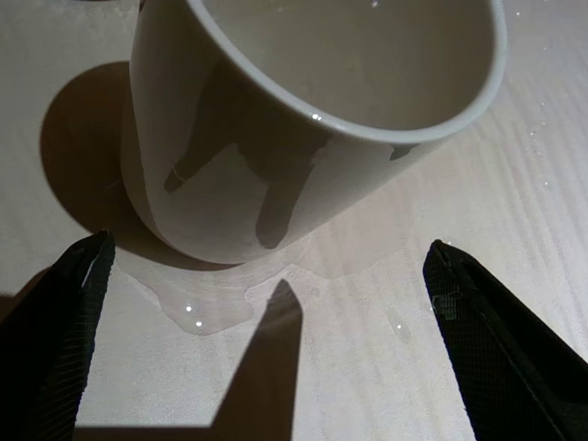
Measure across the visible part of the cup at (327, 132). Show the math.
True span ~ 7.3 cm
Opposite edges: (137, 132), (458, 132)
Apparent span = 458 - 137 = 321 px
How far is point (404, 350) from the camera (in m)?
0.203
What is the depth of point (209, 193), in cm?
11.8
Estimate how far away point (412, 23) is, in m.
0.121
